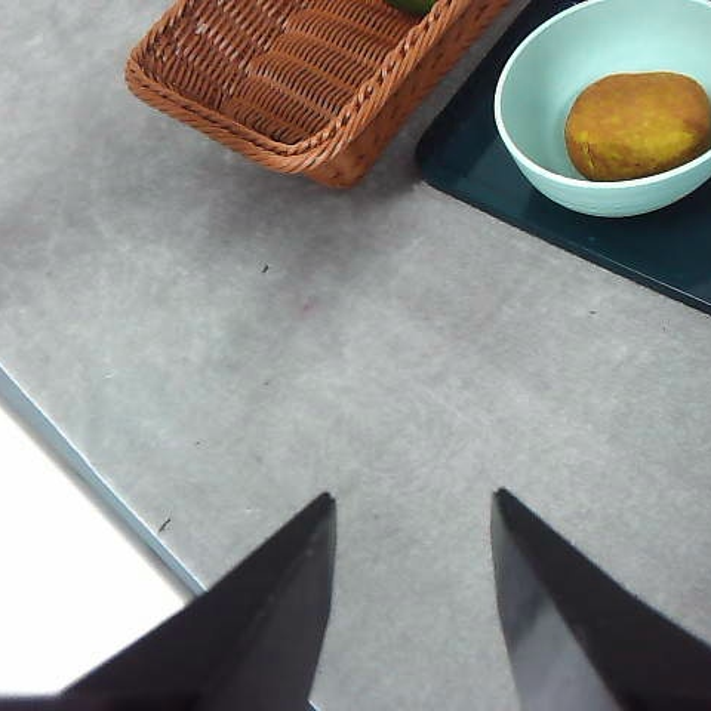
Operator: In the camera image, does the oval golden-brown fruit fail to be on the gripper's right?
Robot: no
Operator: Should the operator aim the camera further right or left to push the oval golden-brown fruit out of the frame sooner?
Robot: left
